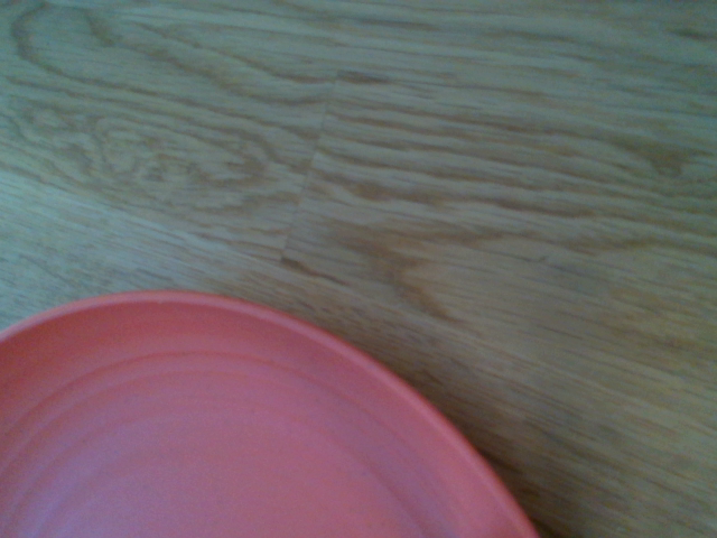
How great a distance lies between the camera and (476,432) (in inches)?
7.00

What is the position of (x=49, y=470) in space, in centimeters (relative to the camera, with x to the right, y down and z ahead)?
(-9.4, 6.3, 20.7)

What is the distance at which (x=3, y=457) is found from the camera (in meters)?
0.206

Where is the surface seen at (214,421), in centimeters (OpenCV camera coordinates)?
(-4.2, 4.6, 19.6)

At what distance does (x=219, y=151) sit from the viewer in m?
0.211

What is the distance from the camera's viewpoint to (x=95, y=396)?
8.08 inches

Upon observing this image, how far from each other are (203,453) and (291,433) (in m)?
0.029

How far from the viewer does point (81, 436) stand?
8.15 inches

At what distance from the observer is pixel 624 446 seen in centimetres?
16.6

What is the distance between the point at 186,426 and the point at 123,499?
0.099 feet

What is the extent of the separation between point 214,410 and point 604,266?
11.4 centimetres

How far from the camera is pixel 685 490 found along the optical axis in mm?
161

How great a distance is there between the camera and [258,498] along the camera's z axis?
0.627 ft

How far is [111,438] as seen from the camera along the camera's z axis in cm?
20.5

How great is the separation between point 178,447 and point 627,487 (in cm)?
12.2

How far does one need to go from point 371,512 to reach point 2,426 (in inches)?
4.48

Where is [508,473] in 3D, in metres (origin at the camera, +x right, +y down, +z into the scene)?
(0.038, 0.054, 0.174)

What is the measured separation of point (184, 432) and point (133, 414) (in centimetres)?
1.7
